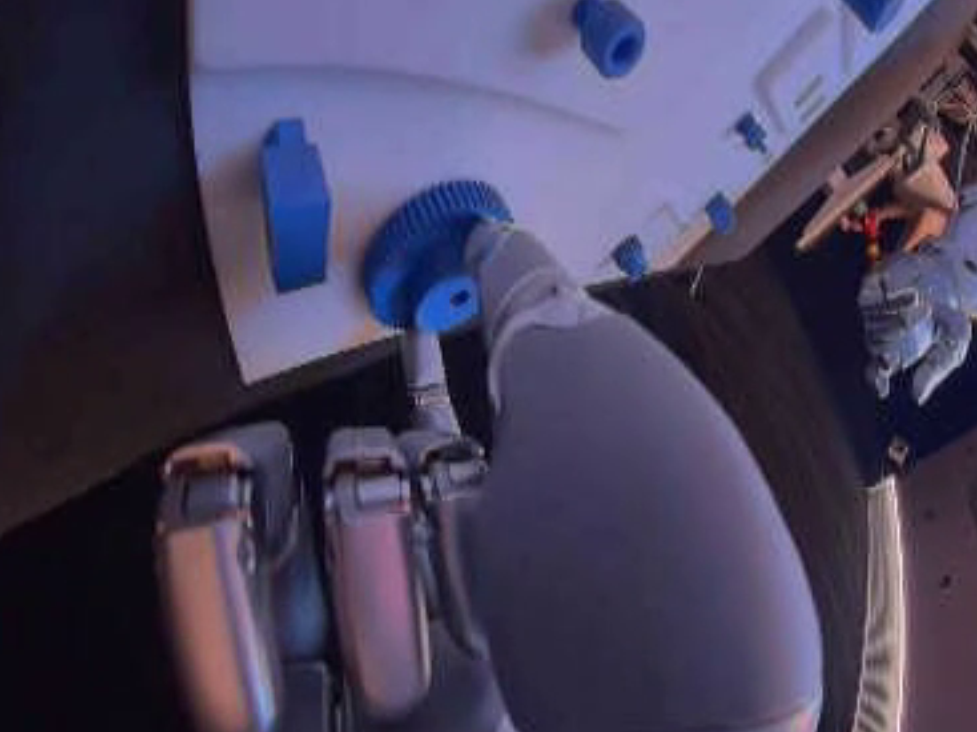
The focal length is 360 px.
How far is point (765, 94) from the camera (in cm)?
14.6
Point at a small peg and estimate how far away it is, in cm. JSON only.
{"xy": [610, 35], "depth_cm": 5.8}
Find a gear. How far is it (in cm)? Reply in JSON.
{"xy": [440, 251], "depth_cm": 11.2}
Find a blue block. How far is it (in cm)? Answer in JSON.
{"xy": [299, 203], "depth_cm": 5.4}
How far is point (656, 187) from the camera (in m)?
0.193
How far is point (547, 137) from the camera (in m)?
0.114
